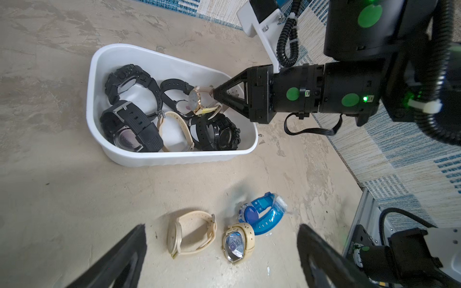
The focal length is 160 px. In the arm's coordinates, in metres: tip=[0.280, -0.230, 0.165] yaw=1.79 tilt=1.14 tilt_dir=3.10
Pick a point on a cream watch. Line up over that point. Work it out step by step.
Cream watch: at (191, 232)
Going straight down, the gripper lands at: (168, 244)
Offset right in the image: about 0.034 m
Offset up in the image: about 0.015 m
Image right, in the arm's axes = (cos(yaw), sin(yaw)) = (cos(1.79), sin(1.79)) = (-0.217, 0.976)
Image up, in the arm's axes = (-sin(yaw), cos(yaw)) = (-0.976, -0.217)
Move = offset right * image right + offset up * image up = 0.034 * (-0.217, 0.976) + 0.015 * (-0.976, -0.217) = (-0.022, 0.030) m
Target = tip + move = (0.280, -0.230) + (-0.022, 0.030) = (0.258, -0.200) m
Length of the move = sqrt((-0.022)^2 + 0.030^2) = 0.037 m
Lined up to begin with (within 0.02 m)? 0.037 >= 0.02, so no
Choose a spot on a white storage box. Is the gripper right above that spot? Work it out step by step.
White storage box: at (174, 157)
Going straight down, the gripper lands at: (168, 244)
Offset right in the image: about -0.019 m (as if seen from straight overhead; perspective puts the point's pixel right of the landing spot)
Offset up in the image: about 0.079 m
Image right, in the arm's axes = (cos(yaw), sin(yaw)) = (cos(1.79), sin(1.79)) = (-0.217, 0.976)
Image up, in the arm's axes = (-sin(yaw), cos(yaw)) = (-0.976, -0.217)
Move = offset right * image right + offset up * image up = -0.019 * (-0.217, 0.976) + 0.079 * (-0.976, -0.217) = (-0.073, -0.036) m
Target = tip + move = (0.280, -0.230) + (-0.073, -0.036) = (0.207, -0.266) m
Length of the move = sqrt((-0.073)^2 + (-0.036)^2) = 0.081 m
Lined up (within 0.02 m)? 0.081 >= 0.02, so no
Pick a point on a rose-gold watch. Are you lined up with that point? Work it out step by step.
Rose-gold watch: at (197, 100)
Going straight down, the gripper lands at: (168, 244)
Offset right in the image: about 0.000 m
Offset up in the image: about 0.179 m
Image right, in the arm's axes = (cos(yaw), sin(yaw)) = (cos(1.79), sin(1.79)) = (-0.217, 0.976)
Image up, in the arm's axes = (-sin(yaw), cos(yaw)) = (-0.976, -0.217)
Move = offset right * image right + offset up * image up = 0.000 * (-0.217, 0.976) + 0.179 * (-0.976, -0.217) = (-0.175, -0.039) m
Target = tip + move = (0.280, -0.230) + (-0.175, -0.039) = (0.105, -0.269) m
Length of the move = sqrt((-0.175)^2 + (-0.039)^2) = 0.179 m
Lined up (within 0.02 m)? 0.179 >= 0.02, so no
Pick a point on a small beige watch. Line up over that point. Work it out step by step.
Small beige watch: at (238, 243)
Going straight down, the gripper lands at: (168, 244)
Offset right in the image: about 0.094 m
Offset up in the image: about 0.004 m
Image right, in the arm's axes = (cos(yaw), sin(yaw)) = (cos(1.79), sin(1.79)) = (-0.217, 0.976)
Image up, in the arm's axes = (-sin(yaw), cos(yaw)) = (-0.976, -0.217)
Move = offset right * image right + offset up * image up = 0.094 * (-0.217, 0.976) + 0.004 * (-0.976, -0.217) = (-0.024, 0.091) m
Target = tip + move = (0.280, -0.230) + (-0.024, 0.091) = (0.256, -0.139) m
Length of the move = sqrt((-0.024)^2 + 0.091^2) = 0.094 m
Lined up to begin with (within 0.02 m)? 0.094 >= 0.02, so no
